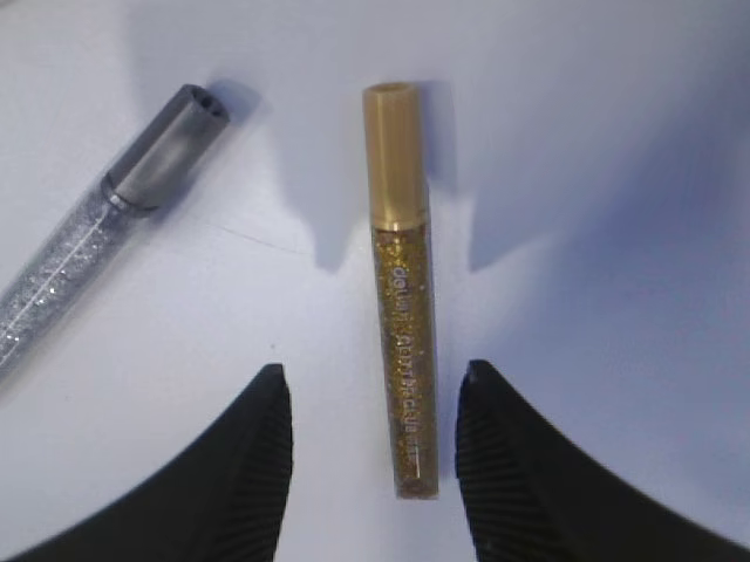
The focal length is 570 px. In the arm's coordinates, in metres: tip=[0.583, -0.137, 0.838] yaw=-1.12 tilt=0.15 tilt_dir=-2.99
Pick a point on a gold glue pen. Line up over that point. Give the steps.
Gold glue pen: at (399, 316)
Spot straight below the gripper: (374, 295)
Error right in the image ≈ 0.006 m
Error up in the image ≈ -0.005 m
Image right, in the arm's axes = (cos(yaw), sin(yaw)) = (cos(-1.12), sin(-1.12)) = (0.436, -0.900)
Image up, in the arm's axes = (-sin(yaw), cos(yaw)) = (0.900, 0.436)
Move = error right × image right + error up × image up = 0.006 × (0.436, -0.900) + (-0.005) × (0.900, 0.436) = (-0.002, -0.008) m
Goal = tip + move = (0.583, -0.137) + (-0.002, -0.008) = (0.581, -0.145) m
Distance to move = √((-0.002)² + (-0.008)²) = 0.008 m
Already lined up (within 0.02 m)? 0.008 < 0.02, so yes
